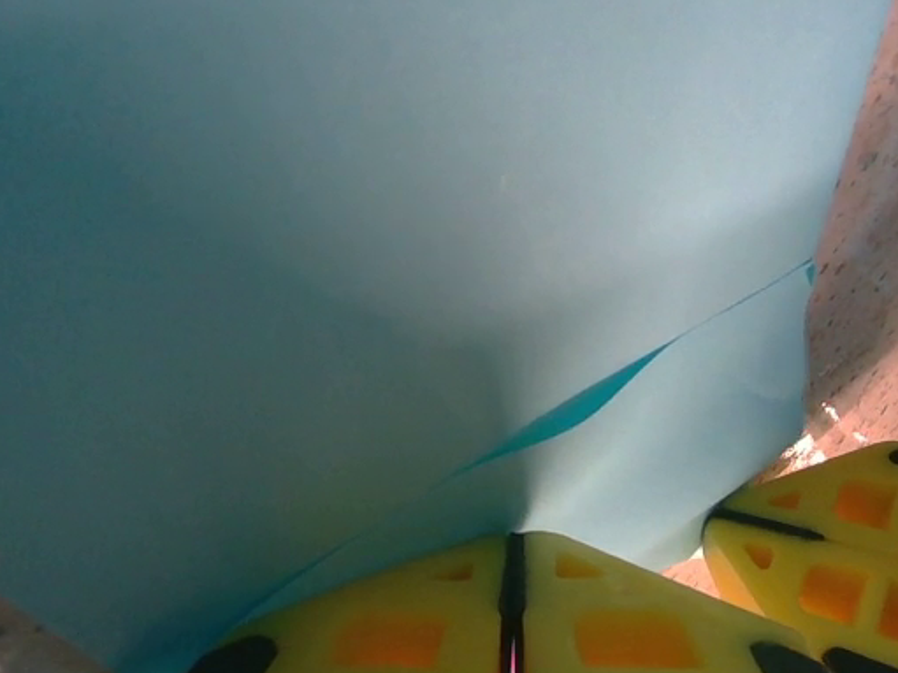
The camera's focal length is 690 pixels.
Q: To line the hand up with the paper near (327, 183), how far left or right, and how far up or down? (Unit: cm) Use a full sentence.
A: To face the paper near (327, 183) head-on, the hand should translate 1 cm left and 6 cm up.
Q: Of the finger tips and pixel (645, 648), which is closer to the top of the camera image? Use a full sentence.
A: The finger tips are closer to the top edge than pixel (645, 648).
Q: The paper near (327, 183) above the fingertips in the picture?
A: Yes.
